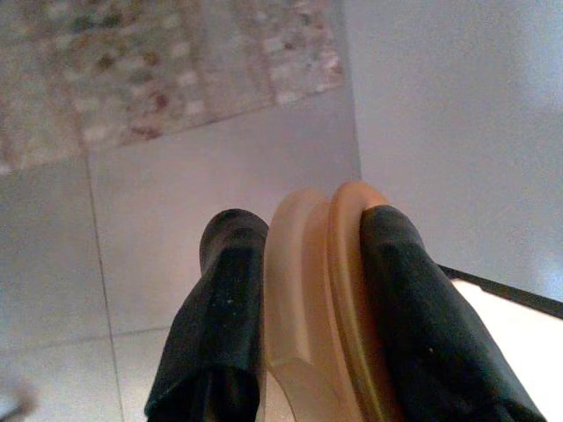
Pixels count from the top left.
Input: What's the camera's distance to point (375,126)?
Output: Point (375,126) sits about 66.3 cm away.
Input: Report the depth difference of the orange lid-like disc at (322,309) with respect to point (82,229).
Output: Estimated -58.6 cm.
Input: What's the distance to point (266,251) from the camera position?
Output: Estimated at 7.6 cm.
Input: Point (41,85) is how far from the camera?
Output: It's about 61.5 cm away.
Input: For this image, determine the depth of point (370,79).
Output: Somewhere near 65.1 cm.
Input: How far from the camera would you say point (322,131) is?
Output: Estimated at 66.3 cm.
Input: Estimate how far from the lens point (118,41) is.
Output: Depth: 61.6 cm.
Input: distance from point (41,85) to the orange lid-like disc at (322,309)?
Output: 73.2 cm
